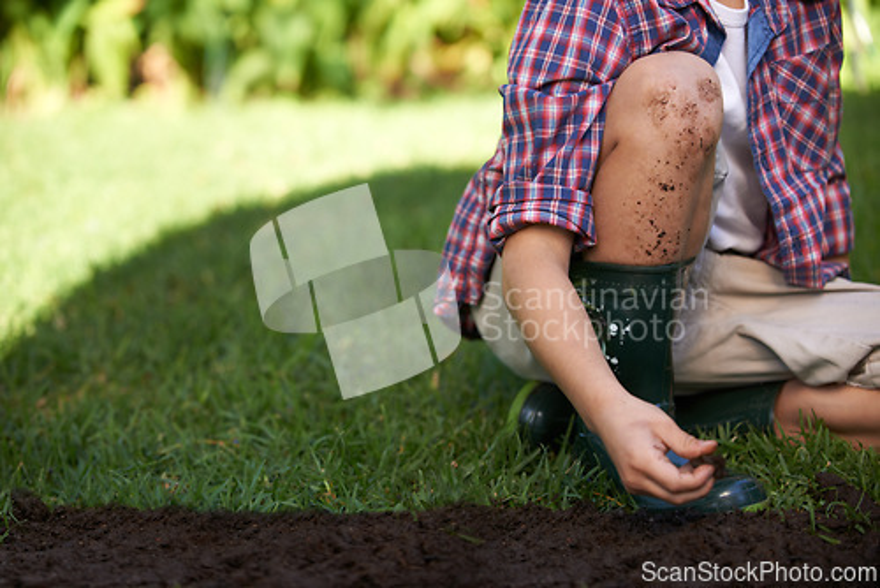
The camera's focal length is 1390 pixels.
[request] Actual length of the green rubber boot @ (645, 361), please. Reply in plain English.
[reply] About 22.5cm, I think.
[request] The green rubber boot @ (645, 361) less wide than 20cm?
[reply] Yep
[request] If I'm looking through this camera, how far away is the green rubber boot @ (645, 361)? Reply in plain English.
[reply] 119.2cm or so.
